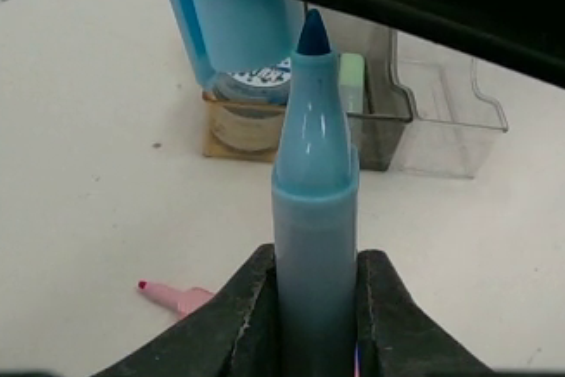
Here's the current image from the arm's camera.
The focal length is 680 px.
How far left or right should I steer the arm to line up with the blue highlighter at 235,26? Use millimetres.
Maybe 11 mm to the left.
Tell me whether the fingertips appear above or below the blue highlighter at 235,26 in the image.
The fingertips appear below the blue highlighter at 235,26 in the image.
